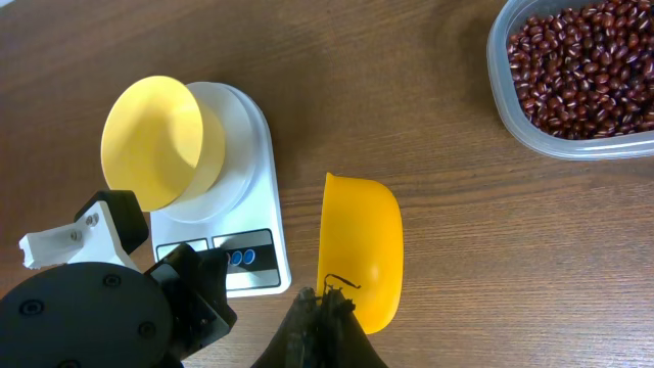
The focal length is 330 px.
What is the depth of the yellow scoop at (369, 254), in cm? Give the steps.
Physical span ≈ 3.1 cm
Endpoints: (319, 251), (402, 256)
Span in the image = √((402 − 319)² + (256 − 251)²) = 83 px
Depth = focal length × physical span / span in the image = 330 × 3.1 / 83 = 12.3 cm
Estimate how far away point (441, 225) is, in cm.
27.9
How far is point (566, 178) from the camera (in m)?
0.251
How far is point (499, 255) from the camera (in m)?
0.262
